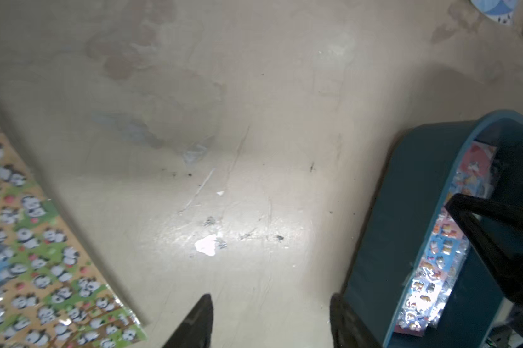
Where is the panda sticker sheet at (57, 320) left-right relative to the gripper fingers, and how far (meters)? left: 0.153 meters
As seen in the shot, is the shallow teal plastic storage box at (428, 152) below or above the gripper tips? above
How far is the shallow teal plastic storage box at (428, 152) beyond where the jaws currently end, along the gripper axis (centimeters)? approx. 10.3 centimeters
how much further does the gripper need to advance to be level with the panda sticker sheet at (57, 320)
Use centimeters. approx. 3.0 centimeters
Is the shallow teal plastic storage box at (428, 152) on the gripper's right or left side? right
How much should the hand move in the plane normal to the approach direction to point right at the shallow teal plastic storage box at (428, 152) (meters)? right: 0.128 meters, up: 0.031 meters
